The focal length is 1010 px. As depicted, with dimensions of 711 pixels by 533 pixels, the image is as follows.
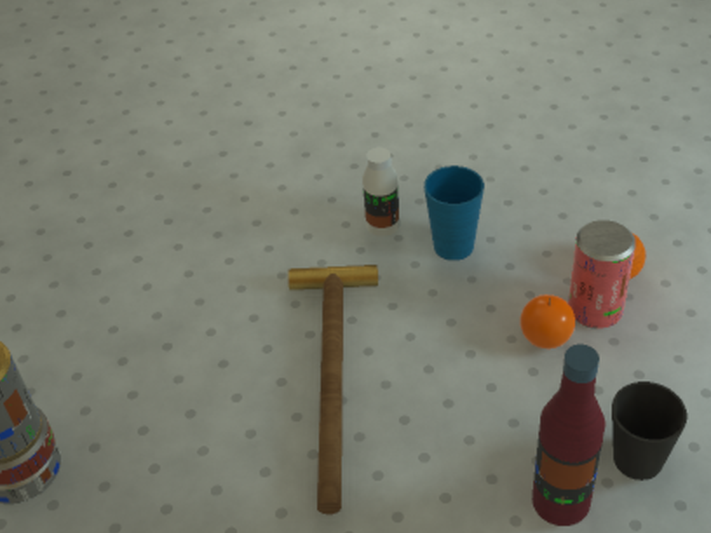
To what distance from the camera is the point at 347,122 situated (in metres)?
1.498

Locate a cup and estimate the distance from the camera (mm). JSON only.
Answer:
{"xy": [645, 420], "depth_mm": 1057}

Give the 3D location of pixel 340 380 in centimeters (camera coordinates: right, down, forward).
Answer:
(-1.6, 12.8, 113.9)

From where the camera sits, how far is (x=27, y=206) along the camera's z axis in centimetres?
141.1

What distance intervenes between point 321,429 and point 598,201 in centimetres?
51.4

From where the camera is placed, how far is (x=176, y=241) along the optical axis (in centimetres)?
134.3

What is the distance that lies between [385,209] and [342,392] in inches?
10.65

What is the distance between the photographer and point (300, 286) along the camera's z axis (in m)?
1.252

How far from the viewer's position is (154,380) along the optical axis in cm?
118.2

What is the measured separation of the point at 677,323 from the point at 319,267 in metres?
0.437

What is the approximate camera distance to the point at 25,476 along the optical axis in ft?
3.445

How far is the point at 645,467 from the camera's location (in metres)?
1.021

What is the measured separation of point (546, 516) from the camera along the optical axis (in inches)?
39.93

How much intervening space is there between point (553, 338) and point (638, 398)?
0.134 meters

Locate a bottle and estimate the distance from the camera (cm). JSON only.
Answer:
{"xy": [568, 443], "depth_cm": 91.5}

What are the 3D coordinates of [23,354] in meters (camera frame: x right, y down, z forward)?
(-0.393, 0.104, 1.224)
